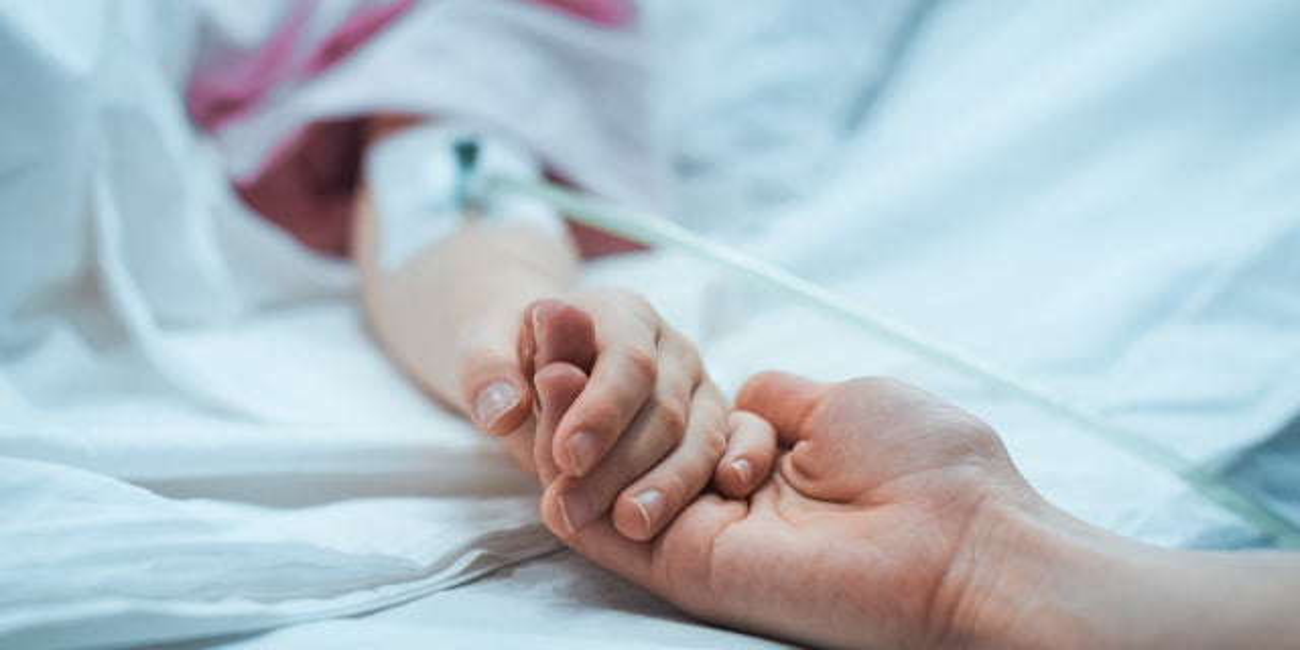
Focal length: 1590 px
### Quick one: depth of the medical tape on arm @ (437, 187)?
594 mm.

